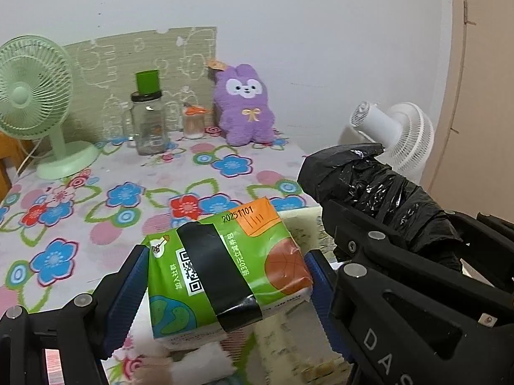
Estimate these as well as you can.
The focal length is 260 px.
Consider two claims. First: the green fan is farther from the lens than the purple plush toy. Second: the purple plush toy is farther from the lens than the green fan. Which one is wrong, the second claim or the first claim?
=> The first claim
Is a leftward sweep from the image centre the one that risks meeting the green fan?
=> Yes
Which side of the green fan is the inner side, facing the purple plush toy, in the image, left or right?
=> Right
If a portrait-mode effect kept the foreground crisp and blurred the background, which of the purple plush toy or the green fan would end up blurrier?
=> The purple plush toy
